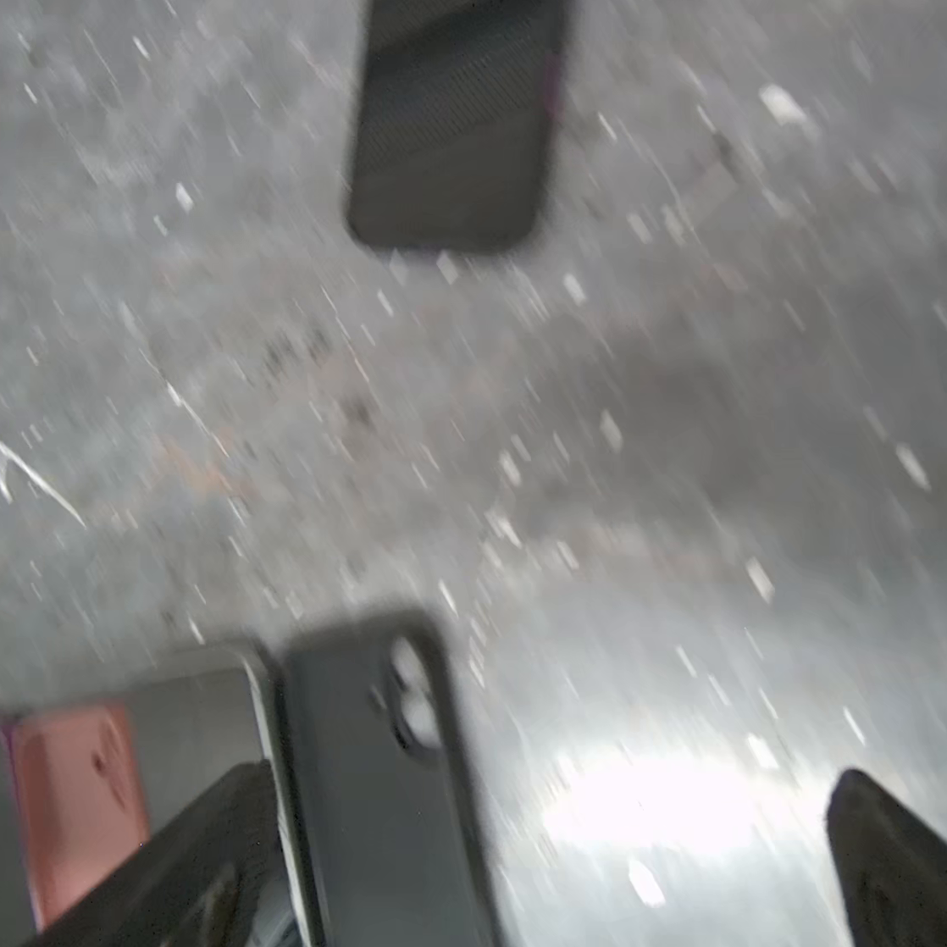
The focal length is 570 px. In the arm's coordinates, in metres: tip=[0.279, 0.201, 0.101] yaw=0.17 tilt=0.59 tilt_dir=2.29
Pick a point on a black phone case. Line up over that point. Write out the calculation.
Black phone case: pixel (401, 914)
Going straight down, the gripper lands at: (640, 647)
Offset right in the picture: about -0.088 m
Offset up in the picture: about -0.098 m
Picture right, in the arm's axes = (cos(yaw), sin(yaw)) = (cos(0.17), sin(0.17)) = (0.986, 0.169)
Picture up, in the arm's axes = (-sin(yaw), cos(yaw)) = (-0.169, 0.986)
Move = offset right * picture right + offset up * picture up = -0.088 * (0.986, 0.169) + (-0.098) * (-0.169, 0.986) = (-0.070, -0.112) m
Goal = tip + move = (0.279, 0.201) + (-0.070, -0.112) = (0.209, 0.089) m
Distance to move = sqrt((-0.070)^2 + (-0.112)^2) = 0.132 m
Lined up already (within 0.02 m)? 0.132 >= 0.02, so no
